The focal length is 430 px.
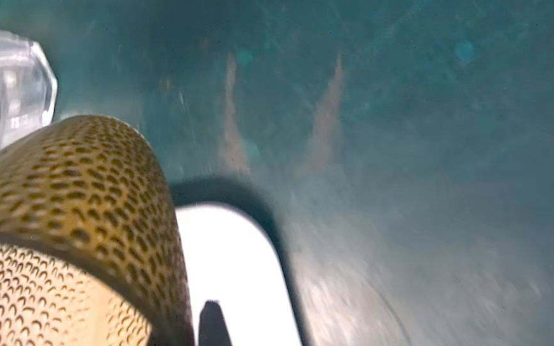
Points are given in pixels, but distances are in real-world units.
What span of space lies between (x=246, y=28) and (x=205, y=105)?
43 mm

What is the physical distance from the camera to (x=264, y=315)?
0.245 m

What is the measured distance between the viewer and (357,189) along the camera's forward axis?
8.96 inches

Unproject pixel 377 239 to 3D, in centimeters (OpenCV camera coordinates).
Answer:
(4.4, 2.7, 23.3)

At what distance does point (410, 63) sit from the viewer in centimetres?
21.1

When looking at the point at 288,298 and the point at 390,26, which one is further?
the point at 288,298

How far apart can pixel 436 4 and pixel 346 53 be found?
4.2 centimetres

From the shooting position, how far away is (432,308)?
23.8 cm

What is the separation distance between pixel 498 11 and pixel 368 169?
0.275ft

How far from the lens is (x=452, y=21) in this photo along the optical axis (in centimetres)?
20.6

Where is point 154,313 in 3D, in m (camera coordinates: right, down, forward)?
(-0.023, 0.024, 0.081)

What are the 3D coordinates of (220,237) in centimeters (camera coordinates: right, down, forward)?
(-3.2, 3.1, 23.5)

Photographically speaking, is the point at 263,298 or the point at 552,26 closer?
the point at 552,26

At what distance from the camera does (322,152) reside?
0.737 feet

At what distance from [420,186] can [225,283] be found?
106 mm

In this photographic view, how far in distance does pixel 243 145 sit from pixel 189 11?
0.072 metres

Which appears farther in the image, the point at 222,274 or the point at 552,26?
the point at 222,274

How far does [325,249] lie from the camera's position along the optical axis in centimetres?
23.7

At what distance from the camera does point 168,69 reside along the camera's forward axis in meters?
0.222

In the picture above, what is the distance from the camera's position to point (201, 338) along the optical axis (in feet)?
0.287

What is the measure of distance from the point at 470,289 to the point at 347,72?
107 mm
